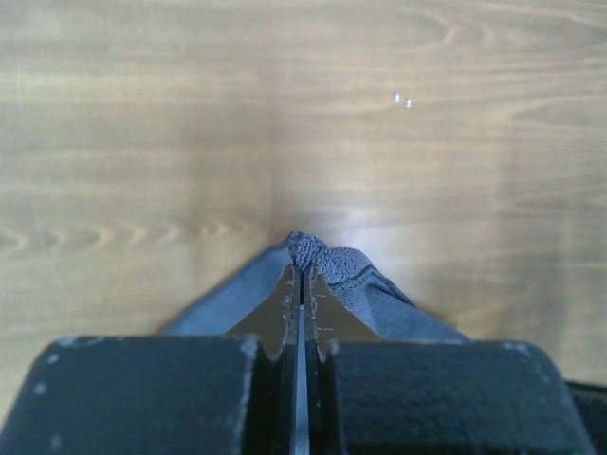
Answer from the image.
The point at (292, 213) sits 0.27 meters from the camera.
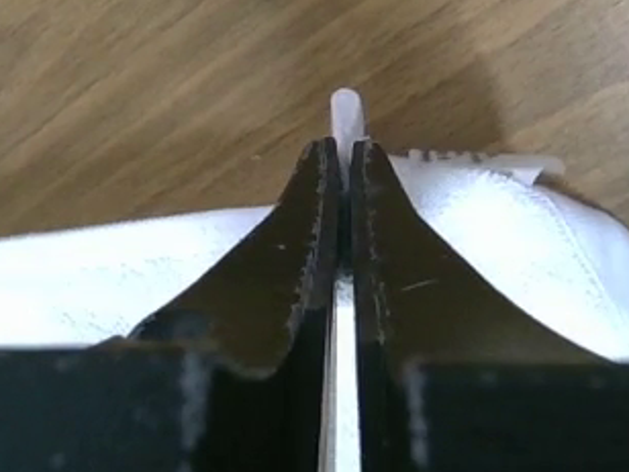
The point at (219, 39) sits 0.17 meters from the camera.
